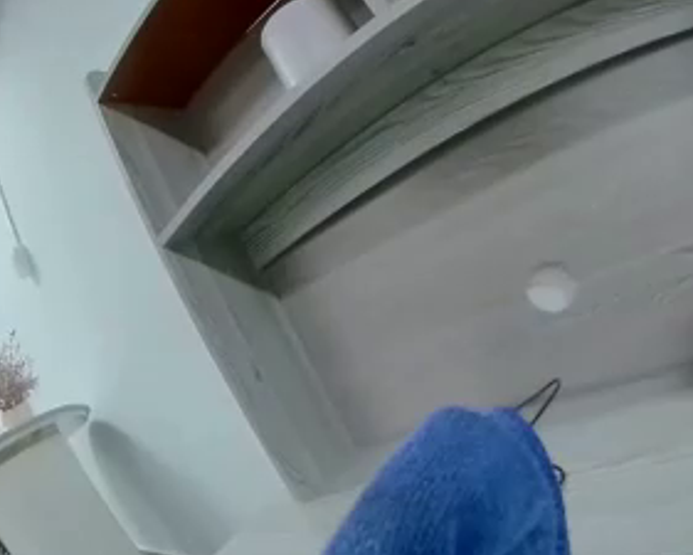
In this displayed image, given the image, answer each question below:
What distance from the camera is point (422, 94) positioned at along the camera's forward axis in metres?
0.360

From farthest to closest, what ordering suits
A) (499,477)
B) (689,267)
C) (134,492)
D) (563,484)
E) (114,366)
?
(134,492)
(114,366)
(689,267)
(563,484)
(499,477)

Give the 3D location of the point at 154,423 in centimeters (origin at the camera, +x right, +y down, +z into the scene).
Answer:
(-54.8, 37.5, 92.4)

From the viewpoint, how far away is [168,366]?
0.825 m

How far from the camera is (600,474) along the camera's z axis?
196mm

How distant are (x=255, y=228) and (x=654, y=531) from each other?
0.492 m

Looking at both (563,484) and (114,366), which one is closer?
(563,484)

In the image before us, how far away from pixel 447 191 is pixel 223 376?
0.304 m

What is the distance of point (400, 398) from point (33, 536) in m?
0.944

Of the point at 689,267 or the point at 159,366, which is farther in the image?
the point at 159,366

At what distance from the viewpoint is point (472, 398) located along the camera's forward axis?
39.3cm

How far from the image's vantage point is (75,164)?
34.08 inches

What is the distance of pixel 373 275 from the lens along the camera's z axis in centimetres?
43.7

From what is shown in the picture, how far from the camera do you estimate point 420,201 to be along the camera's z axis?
39.9cm

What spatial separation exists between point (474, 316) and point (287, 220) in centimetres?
24.5

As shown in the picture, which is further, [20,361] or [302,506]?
[20,361]

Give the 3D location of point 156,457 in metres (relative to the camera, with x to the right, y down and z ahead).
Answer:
(-0.594, 0.510, 0.972)

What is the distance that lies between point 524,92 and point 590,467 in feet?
1.032

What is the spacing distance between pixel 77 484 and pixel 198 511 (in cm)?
37.1

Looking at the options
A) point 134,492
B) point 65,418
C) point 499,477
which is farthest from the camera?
point 134,492

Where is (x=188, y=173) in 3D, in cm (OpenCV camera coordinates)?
(-20.2, -14.2, 48.9)

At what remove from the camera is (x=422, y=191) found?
39.6cm

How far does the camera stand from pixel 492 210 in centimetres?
36.6
